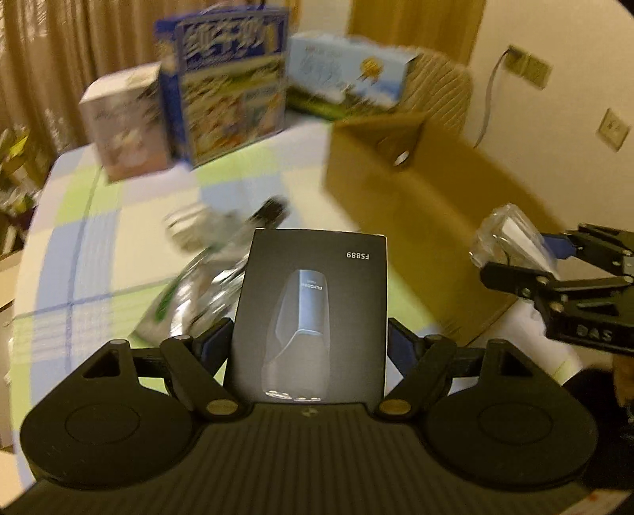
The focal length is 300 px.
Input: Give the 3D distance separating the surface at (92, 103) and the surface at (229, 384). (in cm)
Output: About 47.7cm
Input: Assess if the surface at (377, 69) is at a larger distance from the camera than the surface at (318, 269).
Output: Yes
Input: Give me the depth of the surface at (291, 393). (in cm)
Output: About 11.0cm
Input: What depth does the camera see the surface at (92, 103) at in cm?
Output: About 33.0cm
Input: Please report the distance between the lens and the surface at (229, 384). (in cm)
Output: About 11.4cm
